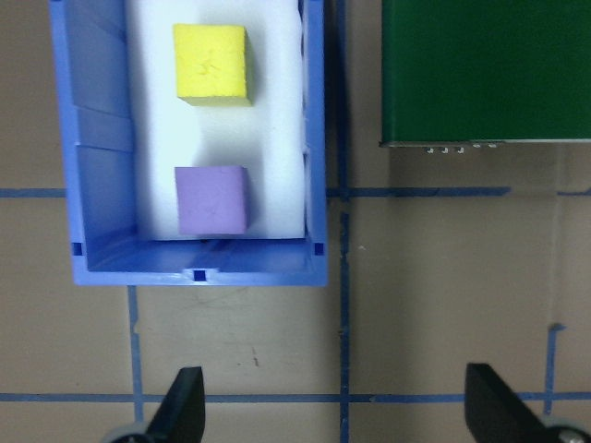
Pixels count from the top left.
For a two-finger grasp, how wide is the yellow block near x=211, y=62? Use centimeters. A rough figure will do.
6 centimeters
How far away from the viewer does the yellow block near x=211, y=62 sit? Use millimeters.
364 millimeters
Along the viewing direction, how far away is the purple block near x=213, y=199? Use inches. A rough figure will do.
15 inches
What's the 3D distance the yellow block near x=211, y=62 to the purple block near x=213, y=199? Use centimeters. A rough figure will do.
12 centimeters
